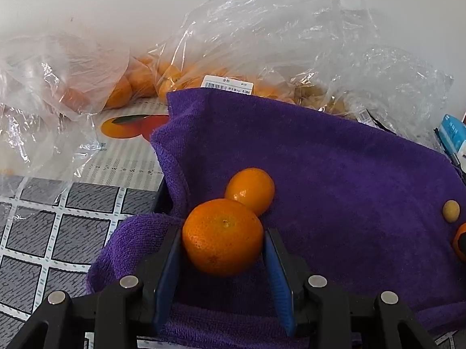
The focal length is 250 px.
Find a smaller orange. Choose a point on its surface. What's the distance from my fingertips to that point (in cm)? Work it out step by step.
Where the fingertips would meet: pixel (222, 236), depth ≈ 13.1 cm
Smaller orange: pixel (250, 190), depth ≈ 15.5 cm
Ahead = object depth − fingertip depth = 15.5 − 13.1 = 2.4 cm
Right of the fingertips ≈ 1.8 cm
Down from the fingertips ≈ -2.3 cm
Total distance = √(ahead² + right² + down²) = √(2.4² + 1.8² + (-2.3)²) = 3.8 cm
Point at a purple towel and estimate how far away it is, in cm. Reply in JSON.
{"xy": [339, 173], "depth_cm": 22.1}
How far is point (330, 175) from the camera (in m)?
0.216
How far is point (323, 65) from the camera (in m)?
0.296
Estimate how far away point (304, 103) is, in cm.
27.9
